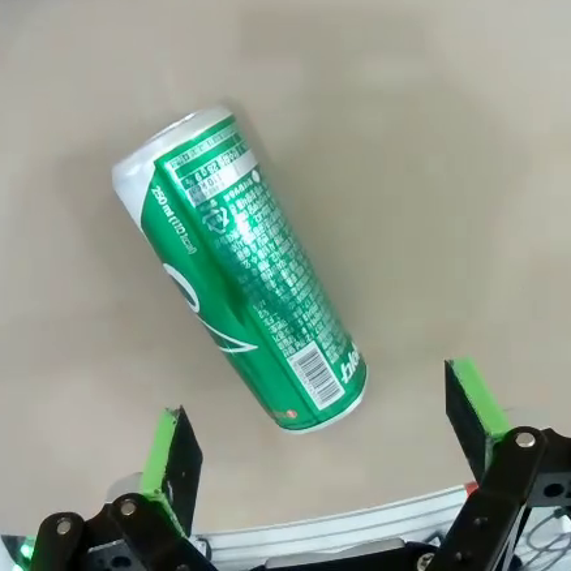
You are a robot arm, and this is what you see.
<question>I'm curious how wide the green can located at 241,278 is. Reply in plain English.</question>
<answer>The green can located at 241,278 is roughly 4.9cm across.</answer>
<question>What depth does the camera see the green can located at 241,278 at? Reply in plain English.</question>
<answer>The distance from the camera to the green can located at 241,278 is 17.1cm.</answer>
